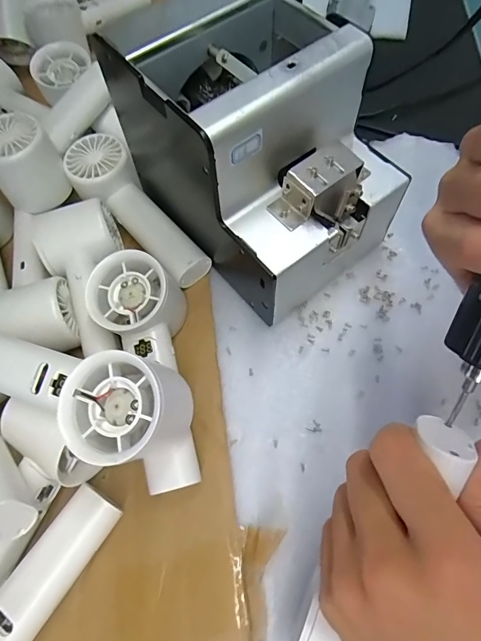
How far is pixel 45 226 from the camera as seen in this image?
0.317 m

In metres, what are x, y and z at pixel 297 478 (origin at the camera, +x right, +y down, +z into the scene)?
(0.038, 0.106, 0.268)

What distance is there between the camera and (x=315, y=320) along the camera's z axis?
1.031ft

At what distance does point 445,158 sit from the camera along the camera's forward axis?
363 millimetres

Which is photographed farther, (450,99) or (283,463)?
(450,99)

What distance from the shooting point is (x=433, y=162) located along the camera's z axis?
365 millimetres

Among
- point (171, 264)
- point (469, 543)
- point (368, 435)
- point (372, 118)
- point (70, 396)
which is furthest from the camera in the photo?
point (372, 118)

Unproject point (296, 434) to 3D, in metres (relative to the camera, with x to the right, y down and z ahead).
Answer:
(0.039, 0.080, 0.280)

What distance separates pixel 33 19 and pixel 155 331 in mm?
400

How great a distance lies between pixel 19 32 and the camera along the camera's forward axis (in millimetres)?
430

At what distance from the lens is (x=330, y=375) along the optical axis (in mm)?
293

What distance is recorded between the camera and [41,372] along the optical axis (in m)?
0.232

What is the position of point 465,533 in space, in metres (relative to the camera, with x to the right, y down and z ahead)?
(0.078, 0.074, 0.138)

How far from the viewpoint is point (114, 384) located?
0.701ft

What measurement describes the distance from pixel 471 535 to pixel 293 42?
0.994ft

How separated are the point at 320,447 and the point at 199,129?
21.2cm

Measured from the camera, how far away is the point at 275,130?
0.787 ft

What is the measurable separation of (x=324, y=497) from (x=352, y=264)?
182 mm

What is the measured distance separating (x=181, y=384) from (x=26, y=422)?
0.339ft

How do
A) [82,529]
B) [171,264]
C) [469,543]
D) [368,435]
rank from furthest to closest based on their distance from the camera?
[171,264] → [368,435] → [82,529] → [469,543]

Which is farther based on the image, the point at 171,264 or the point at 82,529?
the point at 171,264

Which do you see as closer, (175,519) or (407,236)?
(175,519)

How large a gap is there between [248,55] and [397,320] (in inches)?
8.76
